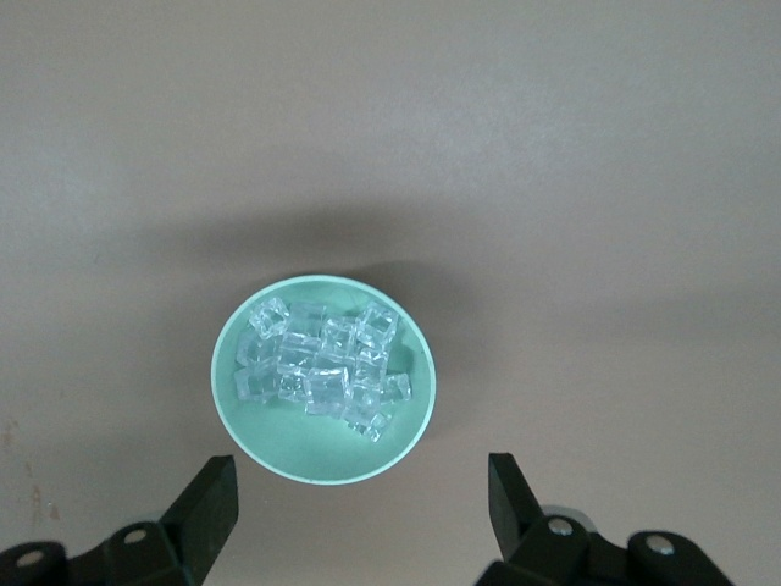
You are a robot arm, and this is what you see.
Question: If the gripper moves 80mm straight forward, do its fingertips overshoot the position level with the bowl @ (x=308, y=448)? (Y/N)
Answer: N

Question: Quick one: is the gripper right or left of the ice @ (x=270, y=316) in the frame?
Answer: Right

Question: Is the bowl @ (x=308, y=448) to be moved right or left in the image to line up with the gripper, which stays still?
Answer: Right

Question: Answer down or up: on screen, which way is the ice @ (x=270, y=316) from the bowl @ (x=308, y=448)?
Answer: Up

